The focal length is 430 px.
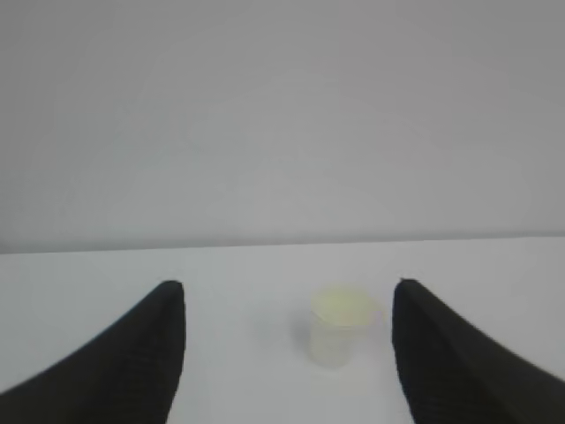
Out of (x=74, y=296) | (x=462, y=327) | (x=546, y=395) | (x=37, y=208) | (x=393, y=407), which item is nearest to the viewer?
(x=546, y=395)

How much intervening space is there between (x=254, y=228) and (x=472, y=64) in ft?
1.403

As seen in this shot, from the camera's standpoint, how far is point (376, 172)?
2.372 ft

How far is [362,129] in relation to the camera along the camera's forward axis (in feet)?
2.208

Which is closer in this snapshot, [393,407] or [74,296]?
[393,407]

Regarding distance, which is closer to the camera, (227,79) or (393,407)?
(393,407)

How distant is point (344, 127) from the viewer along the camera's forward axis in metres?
0.668

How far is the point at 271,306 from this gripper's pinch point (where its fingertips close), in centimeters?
50.4

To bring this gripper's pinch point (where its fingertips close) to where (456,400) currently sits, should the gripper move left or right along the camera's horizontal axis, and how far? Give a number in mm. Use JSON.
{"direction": "right", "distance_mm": 30}

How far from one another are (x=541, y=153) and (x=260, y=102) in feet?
1.565

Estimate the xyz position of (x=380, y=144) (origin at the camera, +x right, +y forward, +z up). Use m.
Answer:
(0.155, 0.691, 0.085)

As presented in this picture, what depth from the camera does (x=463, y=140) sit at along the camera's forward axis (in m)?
0.702

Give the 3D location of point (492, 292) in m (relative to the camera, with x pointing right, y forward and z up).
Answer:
(0.317, 0.663, -0.144)

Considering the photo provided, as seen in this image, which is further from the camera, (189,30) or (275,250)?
(275,250)

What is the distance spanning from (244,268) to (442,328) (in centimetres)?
60.0

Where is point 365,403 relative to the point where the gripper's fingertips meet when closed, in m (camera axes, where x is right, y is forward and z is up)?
(0.090, 0.370, -0.199)

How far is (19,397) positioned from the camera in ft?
0.223

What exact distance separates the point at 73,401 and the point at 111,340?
0.068 ft

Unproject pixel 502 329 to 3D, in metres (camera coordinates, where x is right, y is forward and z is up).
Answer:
(0.300, 0.598, -0.181)

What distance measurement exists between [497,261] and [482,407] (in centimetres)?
74.1

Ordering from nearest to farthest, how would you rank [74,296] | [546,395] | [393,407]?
[546,395] → [393,407] → [74,296]

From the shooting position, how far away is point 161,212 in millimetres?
724

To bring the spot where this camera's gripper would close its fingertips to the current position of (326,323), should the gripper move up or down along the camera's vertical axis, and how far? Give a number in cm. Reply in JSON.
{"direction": "down", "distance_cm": 10.9}

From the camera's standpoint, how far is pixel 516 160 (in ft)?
2.407

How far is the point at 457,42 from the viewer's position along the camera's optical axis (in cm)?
60.7

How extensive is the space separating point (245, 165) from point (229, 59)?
6.66 inches

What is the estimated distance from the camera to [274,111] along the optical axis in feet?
2.109
